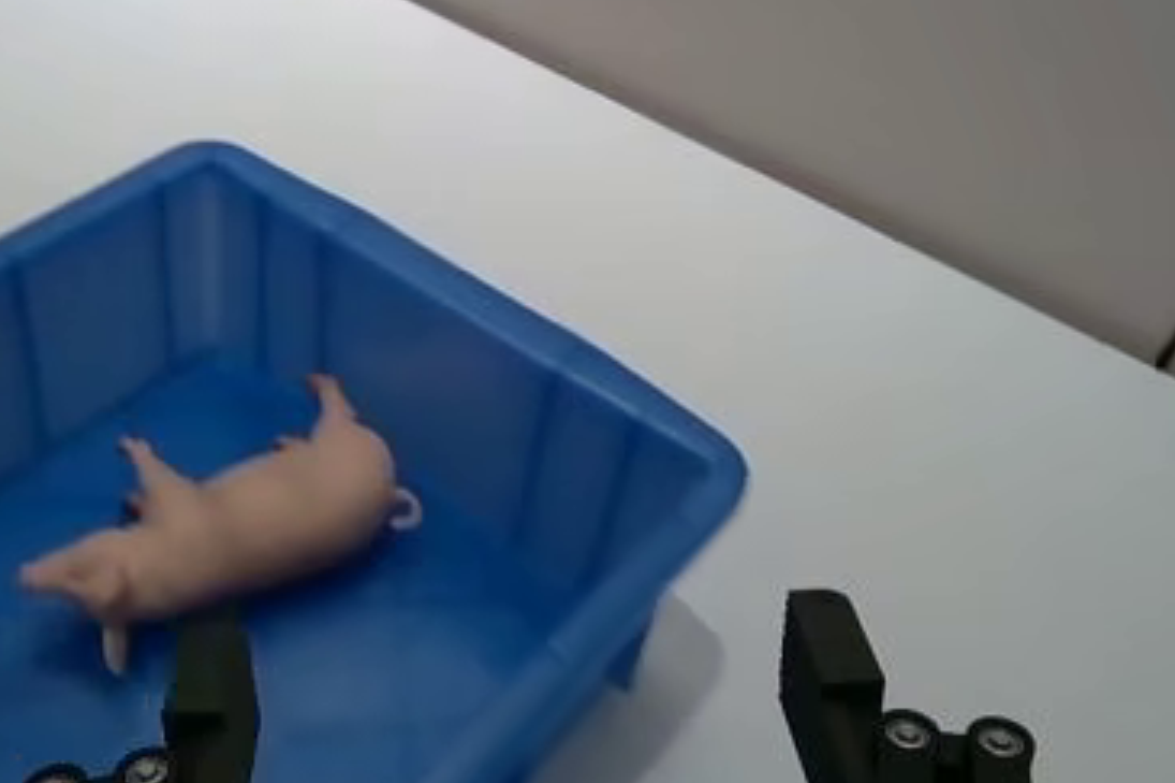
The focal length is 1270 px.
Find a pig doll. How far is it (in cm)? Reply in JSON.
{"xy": [288, 513], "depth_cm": 31.2}
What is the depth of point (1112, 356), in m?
0.434
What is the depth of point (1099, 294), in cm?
44.8
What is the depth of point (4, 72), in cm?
48.5
